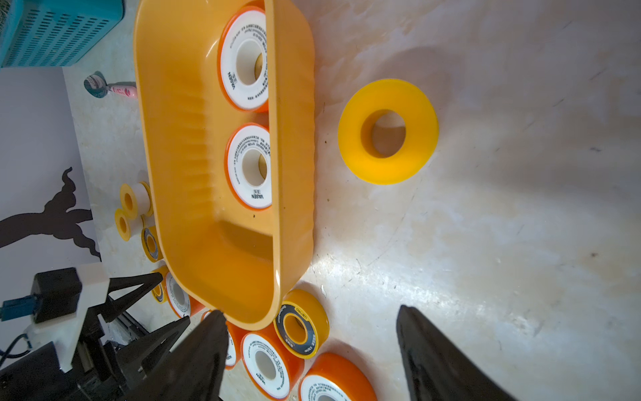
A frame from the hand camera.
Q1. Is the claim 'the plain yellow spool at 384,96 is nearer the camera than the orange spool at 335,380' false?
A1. No.

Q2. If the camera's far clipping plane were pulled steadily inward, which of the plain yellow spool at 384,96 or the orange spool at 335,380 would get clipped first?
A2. The orange spool.

